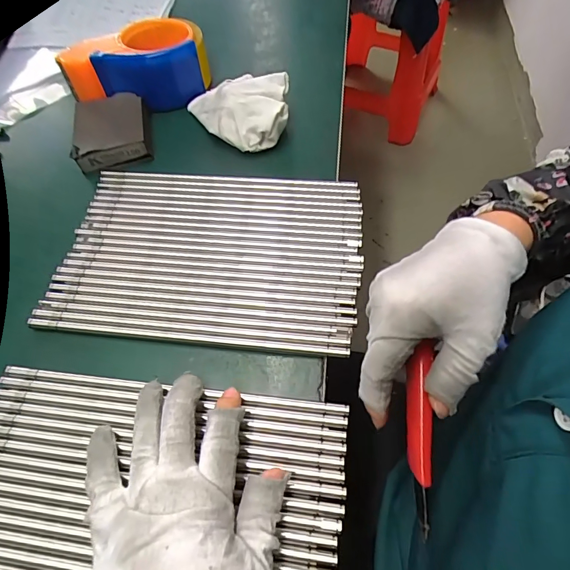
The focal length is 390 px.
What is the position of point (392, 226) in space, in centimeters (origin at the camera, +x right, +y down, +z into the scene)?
(34.9, -19.0, 127.6)

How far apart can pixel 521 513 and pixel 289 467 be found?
125mm

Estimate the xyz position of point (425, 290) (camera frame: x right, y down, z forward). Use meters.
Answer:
(0.080, 0.003, 0.224)

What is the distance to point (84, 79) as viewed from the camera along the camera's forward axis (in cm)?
39.8

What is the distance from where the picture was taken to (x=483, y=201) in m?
0.269

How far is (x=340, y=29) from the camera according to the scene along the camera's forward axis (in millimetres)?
512

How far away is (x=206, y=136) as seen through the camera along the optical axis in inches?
15.78

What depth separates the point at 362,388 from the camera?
23.9 cm

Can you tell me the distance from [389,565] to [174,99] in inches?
18.76

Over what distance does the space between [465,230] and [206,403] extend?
0.199m

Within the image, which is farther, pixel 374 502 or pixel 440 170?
pixel 440 170

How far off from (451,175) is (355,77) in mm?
515

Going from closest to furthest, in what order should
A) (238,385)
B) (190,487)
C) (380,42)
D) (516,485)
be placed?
(516,485)
(190,487)
(238,385)
(380,42)

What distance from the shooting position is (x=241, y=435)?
254 millimetres

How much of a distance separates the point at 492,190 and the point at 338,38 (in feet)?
1.140

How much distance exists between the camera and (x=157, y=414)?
0.823ft

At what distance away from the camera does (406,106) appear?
4.609 ft

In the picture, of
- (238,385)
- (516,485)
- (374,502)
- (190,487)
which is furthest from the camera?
(374,502)

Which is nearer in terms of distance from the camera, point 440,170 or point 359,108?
point 359,108

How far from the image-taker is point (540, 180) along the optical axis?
26.4cm

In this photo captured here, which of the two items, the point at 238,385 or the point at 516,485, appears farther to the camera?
the point at 238,385

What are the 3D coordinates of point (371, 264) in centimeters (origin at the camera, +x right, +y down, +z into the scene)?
(24.8, -6.0, 113.2)

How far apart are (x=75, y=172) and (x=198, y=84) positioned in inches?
6.33
